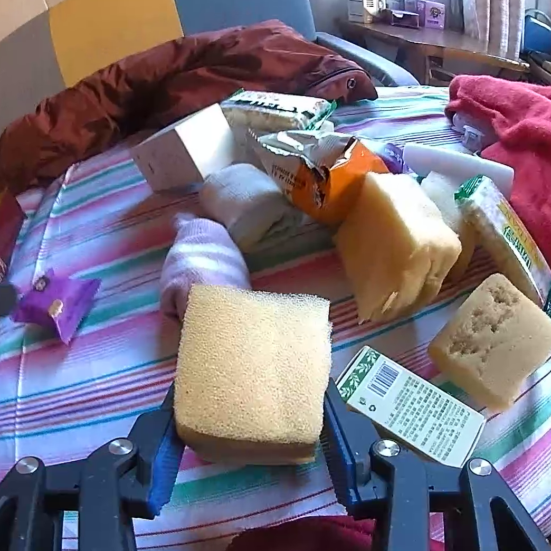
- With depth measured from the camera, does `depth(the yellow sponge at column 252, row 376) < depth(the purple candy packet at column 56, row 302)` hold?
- Yes.
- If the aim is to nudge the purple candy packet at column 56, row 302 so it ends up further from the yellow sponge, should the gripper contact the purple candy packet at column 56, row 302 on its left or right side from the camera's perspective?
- Right.
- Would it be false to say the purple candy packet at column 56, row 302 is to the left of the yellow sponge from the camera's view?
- No.
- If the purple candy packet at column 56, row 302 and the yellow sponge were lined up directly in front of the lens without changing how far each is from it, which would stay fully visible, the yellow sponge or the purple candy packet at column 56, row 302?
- The yellow sponge.
